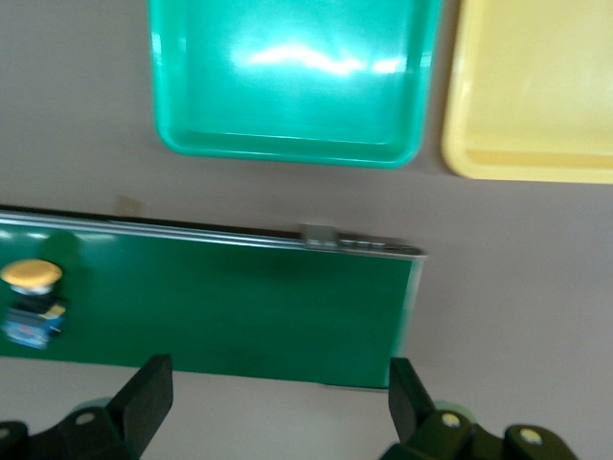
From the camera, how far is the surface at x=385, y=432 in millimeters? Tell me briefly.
From the lens, the surface at x=385, y=432 is about 499 mm away.
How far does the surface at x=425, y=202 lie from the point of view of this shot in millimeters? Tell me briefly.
The camera is separated from the surface at x=425, y=202 by 396 mm.
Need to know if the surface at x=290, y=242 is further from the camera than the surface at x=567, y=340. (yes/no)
No
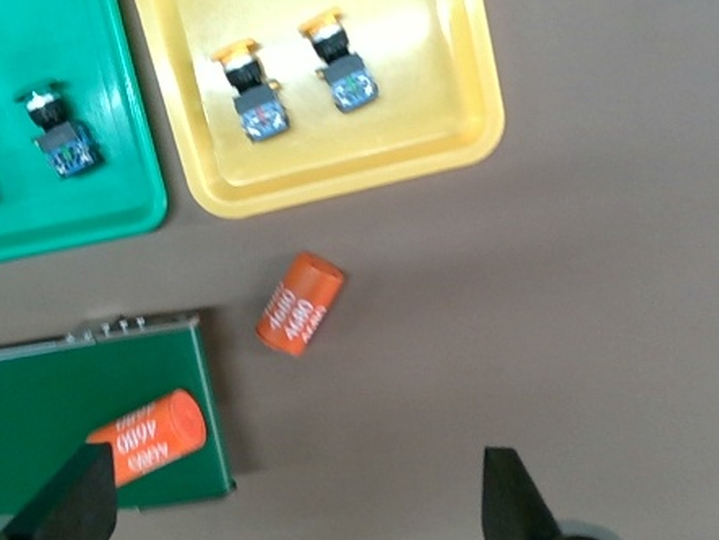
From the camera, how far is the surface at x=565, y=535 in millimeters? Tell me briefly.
From the lens, the surface at x=565, y=535 is about 118 mm away.
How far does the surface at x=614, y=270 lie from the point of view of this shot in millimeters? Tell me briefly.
The camera is separated from the surface at x=614, y=270 by 564 mm.
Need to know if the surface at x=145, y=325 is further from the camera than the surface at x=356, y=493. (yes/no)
No
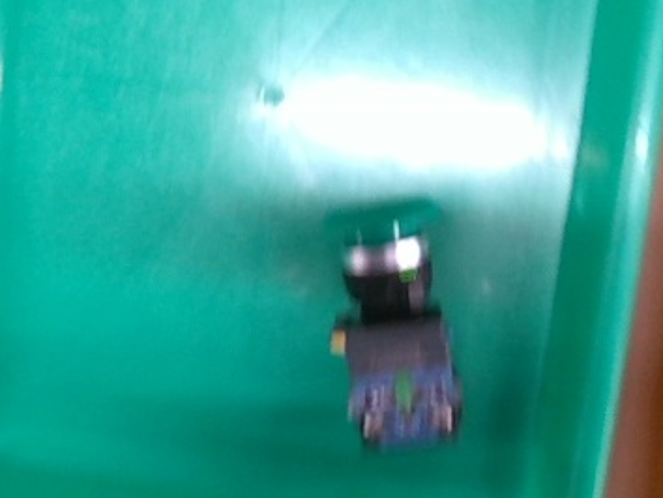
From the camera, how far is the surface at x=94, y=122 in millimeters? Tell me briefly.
From the lens, the surface at x=94, y=122 is about 264 mm away.
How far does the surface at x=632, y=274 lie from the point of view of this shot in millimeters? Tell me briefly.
The camera is separated from the surface at x=632, y=274 by 226 mm.
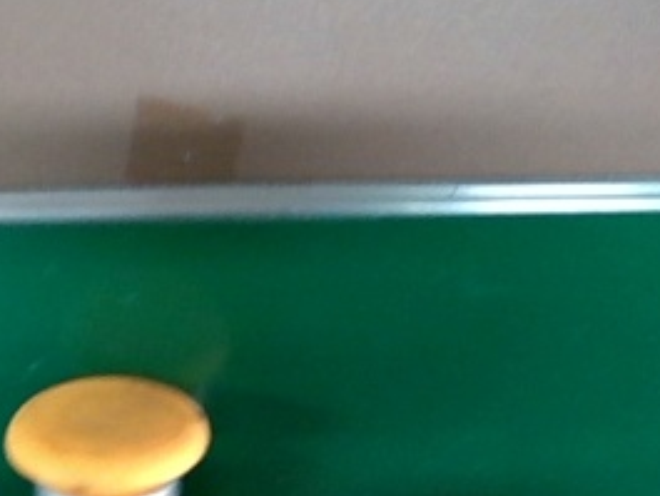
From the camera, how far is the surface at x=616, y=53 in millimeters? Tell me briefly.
From the lens, the surface at x=616, y=53 is about 251 mm away.
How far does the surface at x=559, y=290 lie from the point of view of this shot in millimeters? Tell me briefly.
The camera is separated from the surface at x=559, y=290 by 197 mm.
